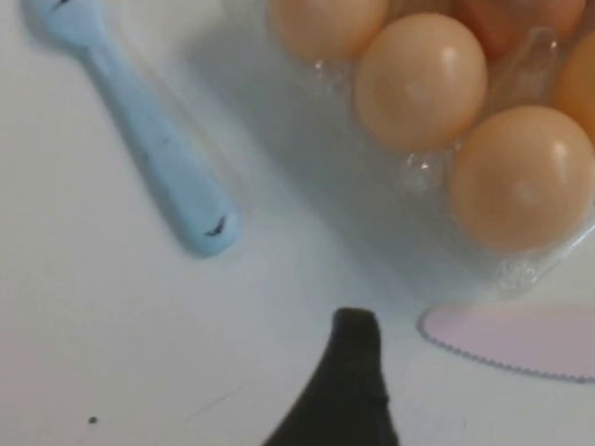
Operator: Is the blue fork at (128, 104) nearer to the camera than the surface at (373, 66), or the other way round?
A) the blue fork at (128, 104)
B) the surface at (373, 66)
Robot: B
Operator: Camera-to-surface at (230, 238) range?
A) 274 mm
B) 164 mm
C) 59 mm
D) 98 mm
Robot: A
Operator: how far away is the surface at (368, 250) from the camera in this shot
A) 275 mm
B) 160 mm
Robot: A
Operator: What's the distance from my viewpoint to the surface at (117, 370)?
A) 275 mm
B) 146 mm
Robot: A
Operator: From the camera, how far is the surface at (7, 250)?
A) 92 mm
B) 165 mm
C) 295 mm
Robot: C
